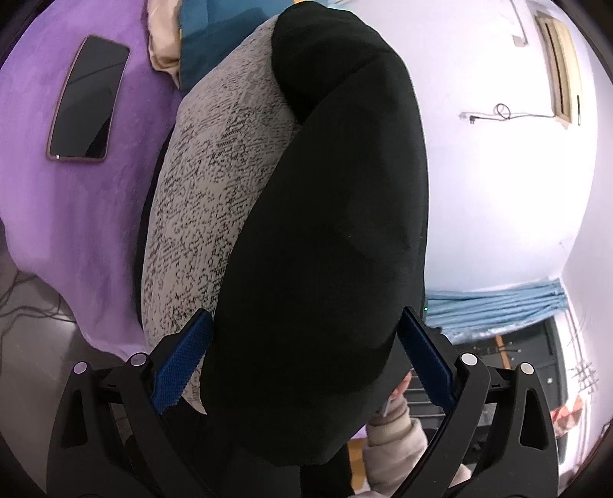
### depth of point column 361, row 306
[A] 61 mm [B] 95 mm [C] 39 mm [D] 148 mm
B

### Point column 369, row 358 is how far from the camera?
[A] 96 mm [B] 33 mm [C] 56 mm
A

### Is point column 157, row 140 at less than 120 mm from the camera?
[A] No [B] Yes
A

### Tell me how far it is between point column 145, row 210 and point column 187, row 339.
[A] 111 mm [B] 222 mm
B

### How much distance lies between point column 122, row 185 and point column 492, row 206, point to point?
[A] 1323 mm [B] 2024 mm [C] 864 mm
B

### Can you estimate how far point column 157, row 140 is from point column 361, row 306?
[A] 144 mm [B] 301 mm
B

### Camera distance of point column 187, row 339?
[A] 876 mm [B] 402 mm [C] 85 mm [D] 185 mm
C

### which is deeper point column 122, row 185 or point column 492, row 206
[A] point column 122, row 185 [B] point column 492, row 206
B

